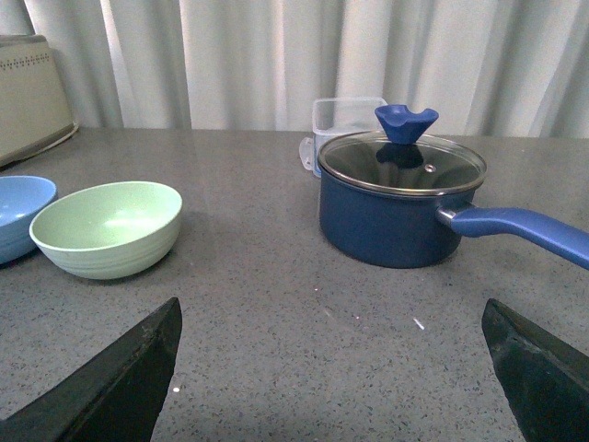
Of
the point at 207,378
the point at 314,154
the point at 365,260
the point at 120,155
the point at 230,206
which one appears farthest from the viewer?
the point at 120,155

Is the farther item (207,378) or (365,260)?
(365,260)

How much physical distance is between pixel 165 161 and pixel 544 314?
56.8 centimetres

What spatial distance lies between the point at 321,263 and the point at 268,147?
36.5 centimetres

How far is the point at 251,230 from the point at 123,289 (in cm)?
15.2

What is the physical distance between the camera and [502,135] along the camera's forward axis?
0.77 metres

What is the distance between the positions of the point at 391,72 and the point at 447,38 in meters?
0.11

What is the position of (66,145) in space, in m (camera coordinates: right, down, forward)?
(-0.436, -0.154, 0.694)

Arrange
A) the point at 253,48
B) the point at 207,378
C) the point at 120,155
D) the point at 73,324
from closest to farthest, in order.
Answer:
the point at 207,378, the point at 73,324, the point at 120,155, the point at 253,48

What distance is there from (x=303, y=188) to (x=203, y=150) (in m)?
0.24

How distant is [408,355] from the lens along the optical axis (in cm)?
27.6

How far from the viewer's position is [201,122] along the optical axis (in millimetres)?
779

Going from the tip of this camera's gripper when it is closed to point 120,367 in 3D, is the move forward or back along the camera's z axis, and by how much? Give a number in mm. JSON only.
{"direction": "back", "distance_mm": 29}

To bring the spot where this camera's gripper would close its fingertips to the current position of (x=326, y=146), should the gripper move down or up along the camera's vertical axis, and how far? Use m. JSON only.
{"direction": "up", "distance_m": 0.110}

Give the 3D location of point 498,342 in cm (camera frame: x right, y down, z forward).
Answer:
(5.2, 3.0, 9.3)

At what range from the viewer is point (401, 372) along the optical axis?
0.865 ft

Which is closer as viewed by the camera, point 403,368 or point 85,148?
point 403,368

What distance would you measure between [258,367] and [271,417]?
1.55 inches

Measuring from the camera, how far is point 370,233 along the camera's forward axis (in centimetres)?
35.3

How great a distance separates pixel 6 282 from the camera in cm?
35.0

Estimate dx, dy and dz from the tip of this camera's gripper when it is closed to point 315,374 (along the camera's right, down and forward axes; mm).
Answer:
(7, 84, 162)

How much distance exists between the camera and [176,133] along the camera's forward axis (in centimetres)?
75.5

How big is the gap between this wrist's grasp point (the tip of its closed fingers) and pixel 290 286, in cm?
24.8

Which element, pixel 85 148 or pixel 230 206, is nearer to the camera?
pixel 230 206

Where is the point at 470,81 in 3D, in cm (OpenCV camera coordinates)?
(33.3, -27.3, 68.8)

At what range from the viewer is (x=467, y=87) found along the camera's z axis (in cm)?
69.6

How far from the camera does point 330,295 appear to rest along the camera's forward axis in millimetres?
335
